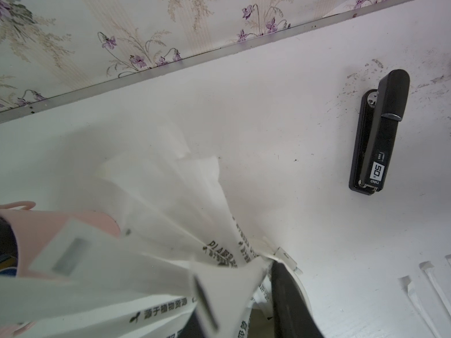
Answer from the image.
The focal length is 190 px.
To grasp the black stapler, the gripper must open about 5.3 cm.
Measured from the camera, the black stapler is 23.8 cm away.
